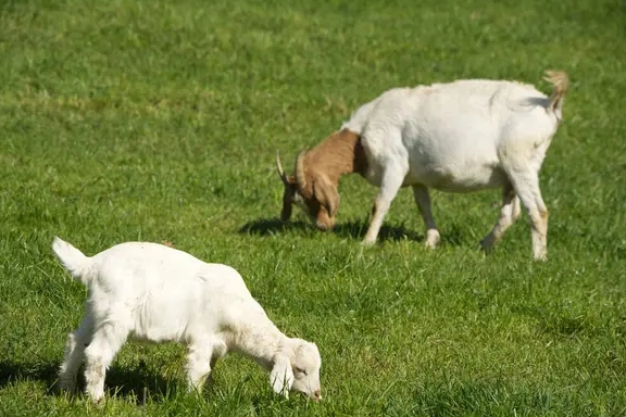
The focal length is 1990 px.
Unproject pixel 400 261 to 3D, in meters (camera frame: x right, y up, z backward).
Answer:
(0.72, -0.43, -16.38)

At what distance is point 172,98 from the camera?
26684mm

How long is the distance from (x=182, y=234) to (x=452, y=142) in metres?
3.16

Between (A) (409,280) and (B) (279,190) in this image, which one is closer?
(A) (409,280)

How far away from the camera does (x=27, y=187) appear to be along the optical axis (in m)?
18.3

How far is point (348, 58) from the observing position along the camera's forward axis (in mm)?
31232

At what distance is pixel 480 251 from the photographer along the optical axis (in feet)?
61.4

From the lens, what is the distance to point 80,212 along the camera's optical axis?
658 inches

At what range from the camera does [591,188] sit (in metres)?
24.1

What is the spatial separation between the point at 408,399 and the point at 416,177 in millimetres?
9086

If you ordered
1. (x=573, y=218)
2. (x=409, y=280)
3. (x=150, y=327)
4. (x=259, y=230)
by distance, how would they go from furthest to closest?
(x=573, y=218) → (x=259, y=230) → (x=409, y=280) → (x=150, y=327)

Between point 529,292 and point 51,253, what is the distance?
3610mm

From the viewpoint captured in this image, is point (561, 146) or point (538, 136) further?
point (561, 146)

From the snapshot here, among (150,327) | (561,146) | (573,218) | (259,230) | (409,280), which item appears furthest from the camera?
(561,146)

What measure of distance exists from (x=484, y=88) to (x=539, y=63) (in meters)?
13.3

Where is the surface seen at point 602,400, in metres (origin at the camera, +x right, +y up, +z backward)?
(1.51, -1.00, -10.39)

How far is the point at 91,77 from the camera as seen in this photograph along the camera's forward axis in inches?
1055

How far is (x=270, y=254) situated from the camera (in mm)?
15805

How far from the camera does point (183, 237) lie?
16.8 meters

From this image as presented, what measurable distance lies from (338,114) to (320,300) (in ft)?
44.8

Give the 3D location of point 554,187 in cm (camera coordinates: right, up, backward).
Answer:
(292, 26, -2410)

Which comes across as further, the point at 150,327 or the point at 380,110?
the point at 380,110

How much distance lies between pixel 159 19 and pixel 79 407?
2166 centimetres
